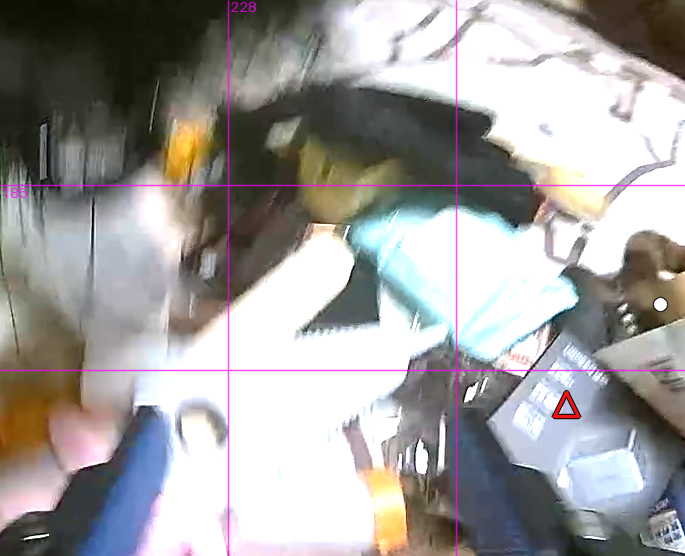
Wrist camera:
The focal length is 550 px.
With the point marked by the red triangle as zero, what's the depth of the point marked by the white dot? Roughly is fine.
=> ~2 in
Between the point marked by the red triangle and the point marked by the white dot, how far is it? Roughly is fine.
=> ~4 in
